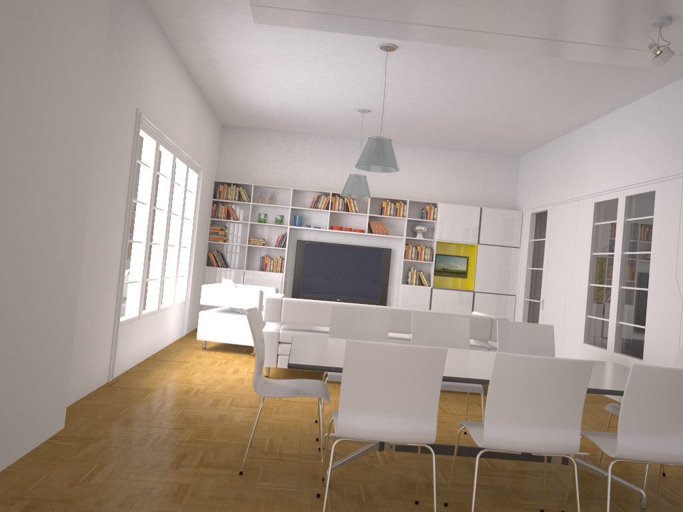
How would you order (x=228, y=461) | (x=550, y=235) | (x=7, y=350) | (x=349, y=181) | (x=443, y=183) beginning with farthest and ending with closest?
(x=443, y=183), (x=550, y=235), (x=349, y=181), (x=228, y=461), (x=7, y=350)

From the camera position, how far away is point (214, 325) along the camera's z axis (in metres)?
7.55

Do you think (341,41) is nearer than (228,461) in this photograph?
No

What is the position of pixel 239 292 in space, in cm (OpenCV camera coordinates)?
(-129, 62, 753)

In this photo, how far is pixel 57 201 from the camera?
3.52 metres

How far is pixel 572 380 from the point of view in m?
2.78

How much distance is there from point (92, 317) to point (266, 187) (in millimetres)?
5746

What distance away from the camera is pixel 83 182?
3903 millimetres

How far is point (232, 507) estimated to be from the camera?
2.97 metres

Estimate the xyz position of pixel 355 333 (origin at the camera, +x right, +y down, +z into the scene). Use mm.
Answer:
(109, 718, 4714)

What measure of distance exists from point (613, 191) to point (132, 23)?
570cm

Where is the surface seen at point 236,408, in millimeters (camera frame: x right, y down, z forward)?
(-868, 1361, 4885)

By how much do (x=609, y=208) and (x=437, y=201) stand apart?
358 cm

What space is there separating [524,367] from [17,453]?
2.80 meters

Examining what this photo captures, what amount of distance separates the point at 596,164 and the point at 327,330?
13.9ft

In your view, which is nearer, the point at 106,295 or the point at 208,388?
the point at 106,295

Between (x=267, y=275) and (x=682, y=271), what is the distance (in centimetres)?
624

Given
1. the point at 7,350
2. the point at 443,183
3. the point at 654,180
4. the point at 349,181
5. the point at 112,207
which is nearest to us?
the point at 7,350

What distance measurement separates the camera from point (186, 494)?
3.08 m

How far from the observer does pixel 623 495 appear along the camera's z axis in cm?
366

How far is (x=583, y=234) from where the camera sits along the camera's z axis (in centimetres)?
797

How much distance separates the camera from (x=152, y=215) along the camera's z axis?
20.9ft

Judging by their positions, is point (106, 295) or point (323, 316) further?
point (323, 316)
